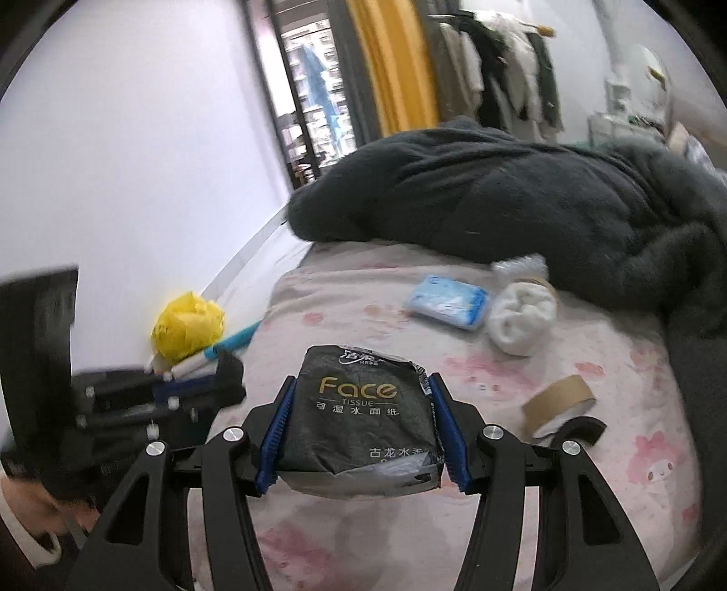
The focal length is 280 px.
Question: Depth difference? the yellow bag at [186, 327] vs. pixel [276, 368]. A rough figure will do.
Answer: 0.7 metres

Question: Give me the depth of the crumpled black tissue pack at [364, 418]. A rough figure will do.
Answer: 0.1 metres

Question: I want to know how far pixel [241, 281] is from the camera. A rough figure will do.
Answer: 1.4 metres

